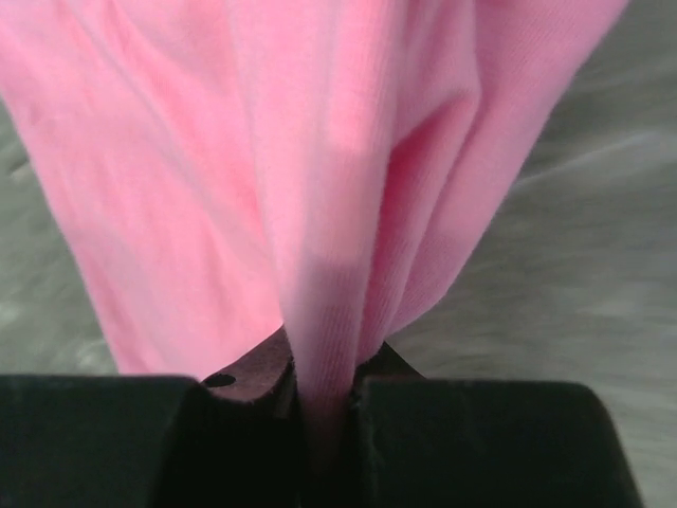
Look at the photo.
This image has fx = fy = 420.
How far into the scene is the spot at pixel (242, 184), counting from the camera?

About 17.9 cm

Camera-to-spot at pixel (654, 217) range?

About 15.4 cm

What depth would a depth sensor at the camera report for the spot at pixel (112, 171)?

About 21.0 cm

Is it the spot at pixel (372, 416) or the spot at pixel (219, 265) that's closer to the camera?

The spot at pixel (372, 416)

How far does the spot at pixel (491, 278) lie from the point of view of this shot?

About 18.1 cm

